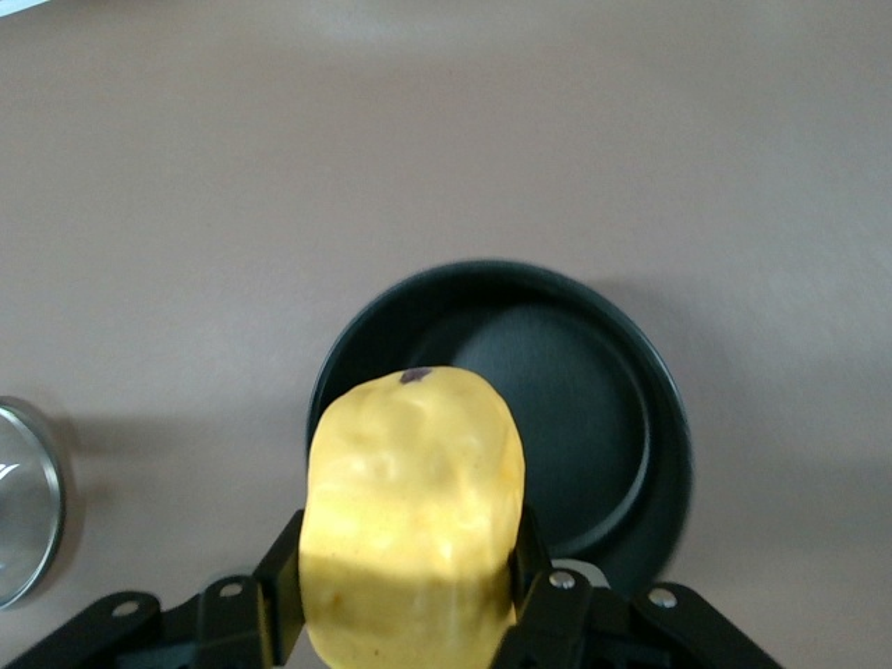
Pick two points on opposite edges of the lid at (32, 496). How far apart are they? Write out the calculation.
Physical size ≈ 13.4 cm
Endpoints: (32, 410), (32, 588)
Size in pixels = 588 - 410 = 178 px
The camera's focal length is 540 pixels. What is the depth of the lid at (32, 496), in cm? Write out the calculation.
Distance = focal length * physical size / size in pixels = 540 * 13.4 / 178 = 40.7 cm
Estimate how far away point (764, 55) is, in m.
0.280
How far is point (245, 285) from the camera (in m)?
0.368
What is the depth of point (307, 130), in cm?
35.8
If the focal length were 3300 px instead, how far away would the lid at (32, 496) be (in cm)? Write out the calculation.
Distance = focal length * physical size / size in pixels = 3300 * 13.4 / 178 = 248.4 cm
